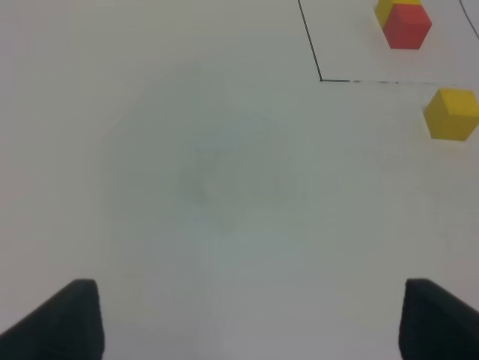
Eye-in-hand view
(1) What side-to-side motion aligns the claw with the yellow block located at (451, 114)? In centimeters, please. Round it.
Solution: Best guess: 22 centimeters to the right.
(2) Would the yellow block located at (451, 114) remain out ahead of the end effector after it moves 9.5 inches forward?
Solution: Yes.
